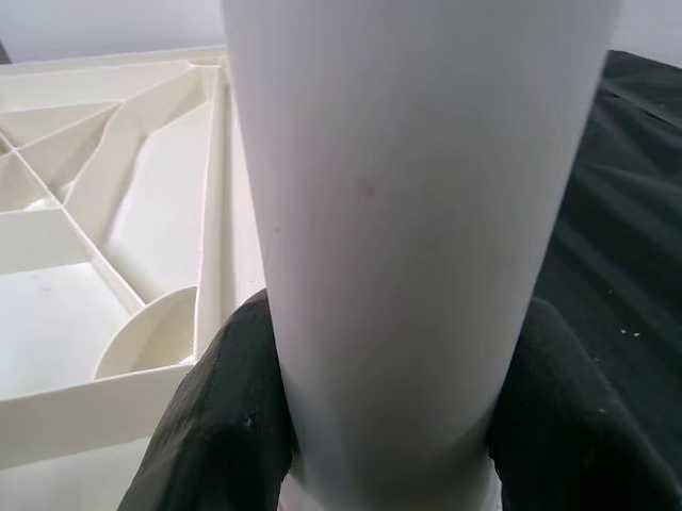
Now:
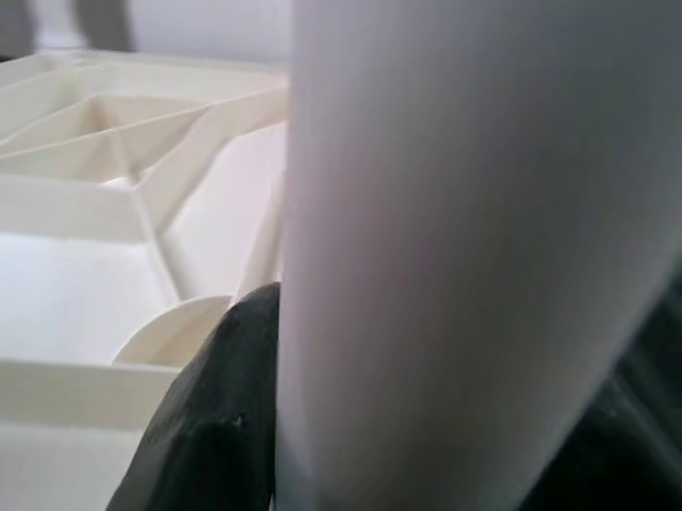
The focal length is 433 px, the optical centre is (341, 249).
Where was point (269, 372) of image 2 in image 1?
on the gripper
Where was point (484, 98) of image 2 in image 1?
out of view
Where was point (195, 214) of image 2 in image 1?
[133, 217]
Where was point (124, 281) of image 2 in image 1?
[77, 300]
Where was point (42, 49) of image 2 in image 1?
out of view
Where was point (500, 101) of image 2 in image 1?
out of view
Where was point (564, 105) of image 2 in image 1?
out of view
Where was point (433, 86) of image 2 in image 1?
out of view
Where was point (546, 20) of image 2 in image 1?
out of view
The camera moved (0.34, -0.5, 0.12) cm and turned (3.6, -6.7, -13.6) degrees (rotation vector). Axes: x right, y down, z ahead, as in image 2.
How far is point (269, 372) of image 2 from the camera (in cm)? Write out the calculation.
In image 1: it moves with the camera, so can't triangulate
Estimated depth ≈ 6.3 cm
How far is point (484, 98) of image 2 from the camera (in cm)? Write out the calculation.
In image 1: out of view, so can't triangulate
Estimated depth ≈ 4.9 cm
